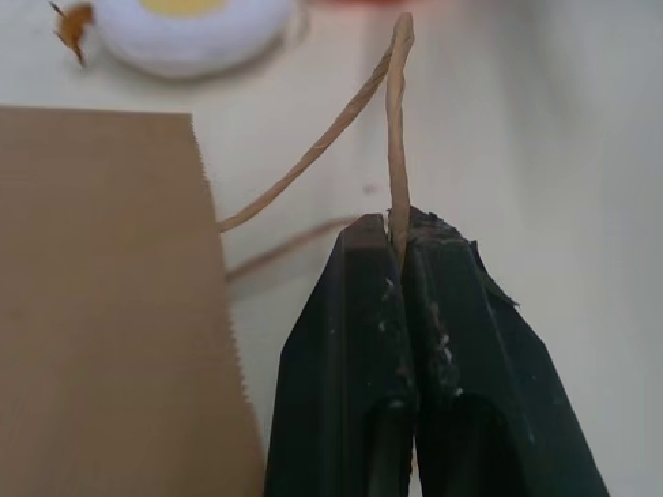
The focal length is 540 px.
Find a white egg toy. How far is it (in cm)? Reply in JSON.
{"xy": [180, 17], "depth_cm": 24.2}
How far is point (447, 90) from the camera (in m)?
0.26
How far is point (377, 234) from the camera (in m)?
0.08
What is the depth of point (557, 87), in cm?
25.8
